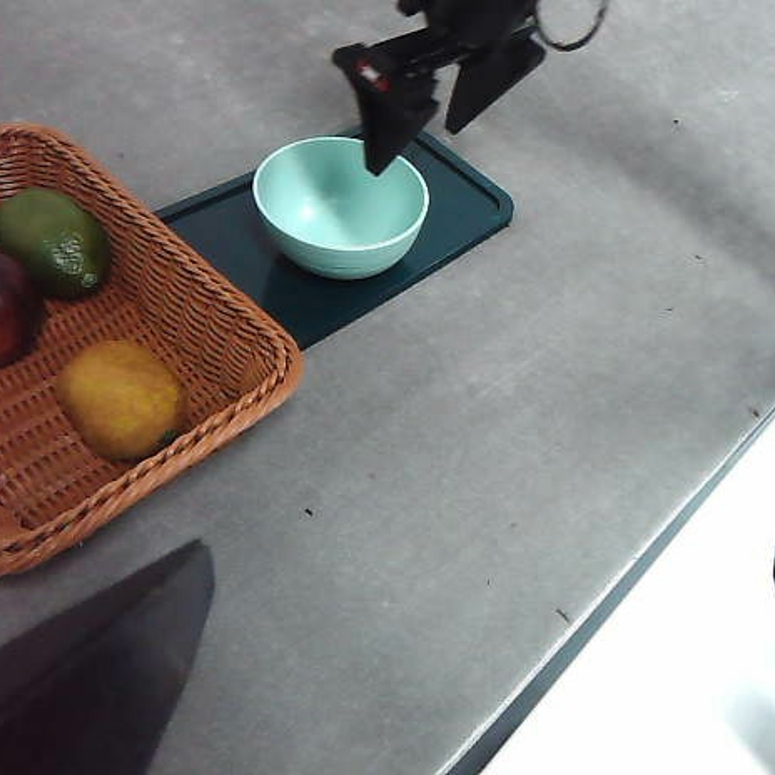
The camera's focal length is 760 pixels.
The real-world length of the green fruit comes to approximately 7.3cm.
From the image, the width of the green fruit is estimated at 4.8cm.
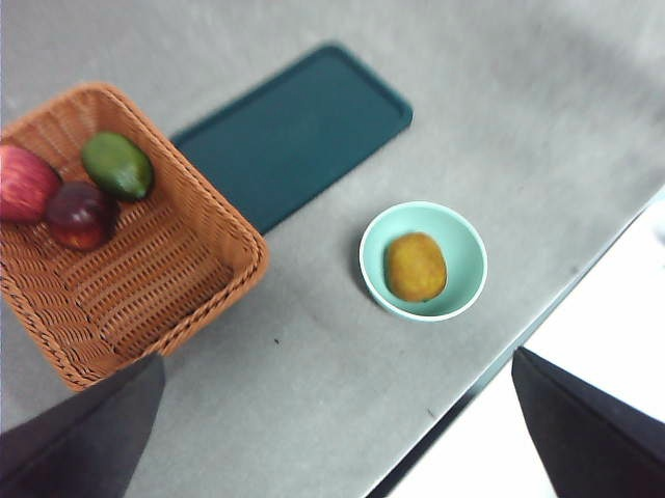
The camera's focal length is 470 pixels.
From the image, the width of the yellowish fruit is estimated at 5.7cm.
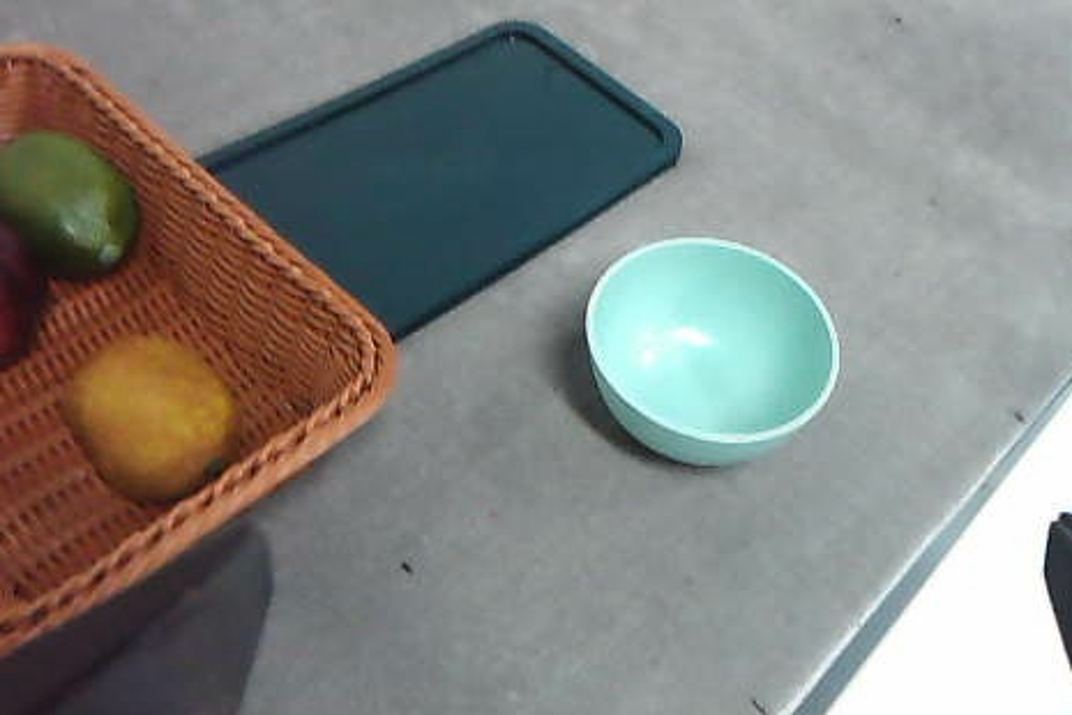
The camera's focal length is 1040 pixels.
From the image, the width of the bowl is estimated at 11.6cm.
